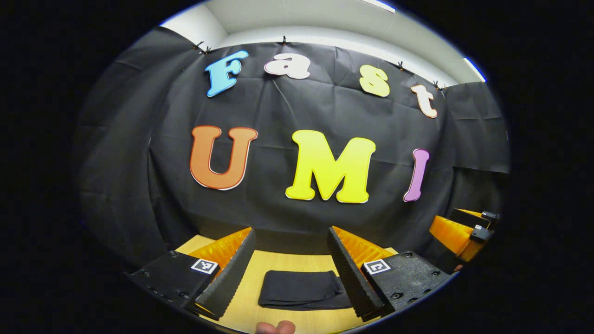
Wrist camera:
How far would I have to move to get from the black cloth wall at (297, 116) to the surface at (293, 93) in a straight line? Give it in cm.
11.8 cm.
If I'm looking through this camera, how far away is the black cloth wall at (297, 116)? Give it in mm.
526 mm.
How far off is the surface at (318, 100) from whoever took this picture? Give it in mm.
529 mm.
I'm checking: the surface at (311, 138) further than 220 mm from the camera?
Yes.
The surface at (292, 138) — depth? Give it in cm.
52.3 cm.
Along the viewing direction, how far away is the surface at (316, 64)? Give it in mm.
529 mm.
